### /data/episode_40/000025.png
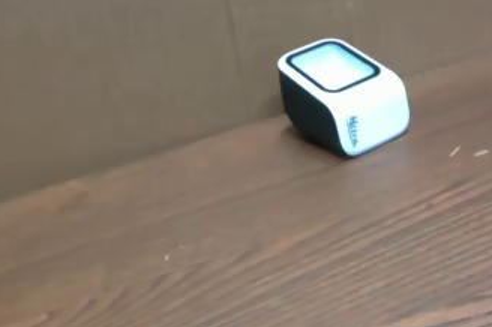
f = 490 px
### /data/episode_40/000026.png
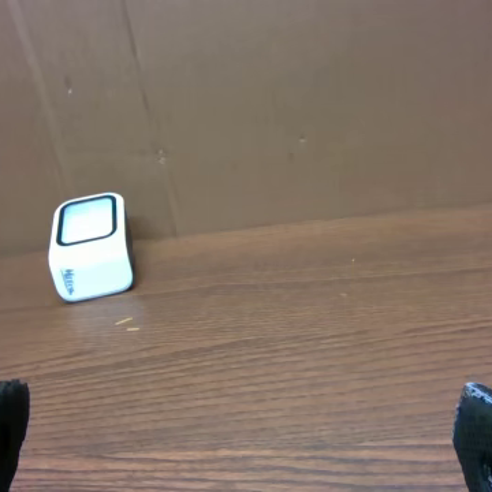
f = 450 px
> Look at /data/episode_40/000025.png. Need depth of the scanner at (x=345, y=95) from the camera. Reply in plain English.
The distance between the lens and the scanner at (x=345, y=95) is 0.471 metres.
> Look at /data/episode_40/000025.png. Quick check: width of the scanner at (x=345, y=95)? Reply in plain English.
The width of the scanner at (x=345, y=95) is 0.114 metres.
